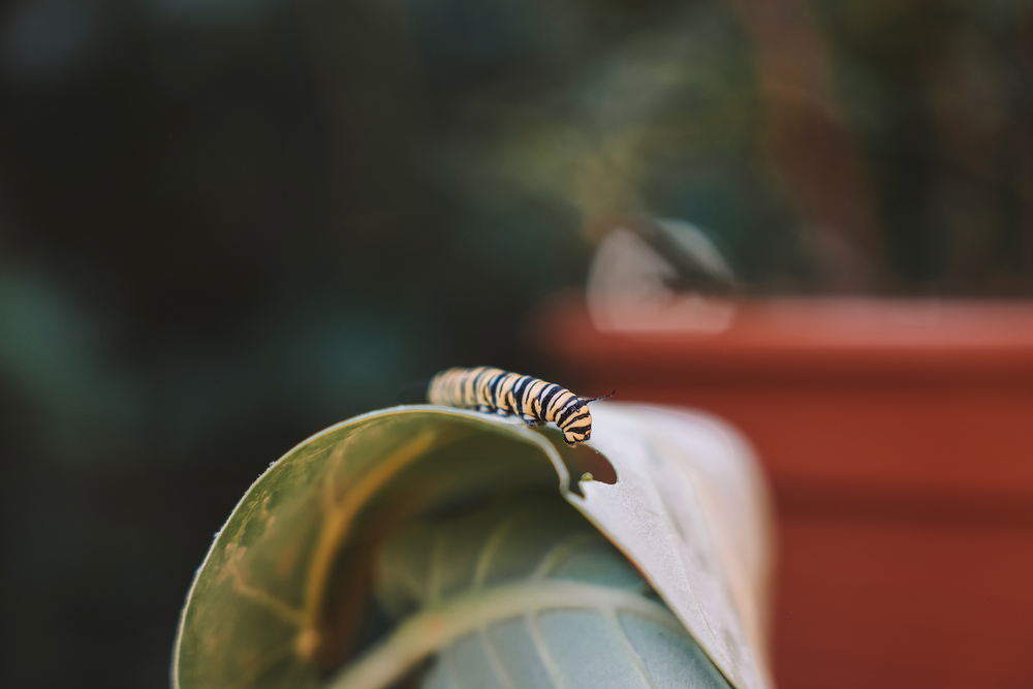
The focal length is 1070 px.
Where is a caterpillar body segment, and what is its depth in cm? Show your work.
Pixel: (513, 399)
Opposite edges: (431, 380), (590, 417)
Span in pixels = sqrt((590 - 431)^2 + (417 - 380)^2) = 163 px
True span ≈ 2.7 cm
Distance = focal length * true span / span in pixels = 1070 * 2.7 / 163 = 17.7 cm
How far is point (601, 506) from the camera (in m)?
0.126
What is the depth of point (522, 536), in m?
0.154
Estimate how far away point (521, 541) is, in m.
0.154
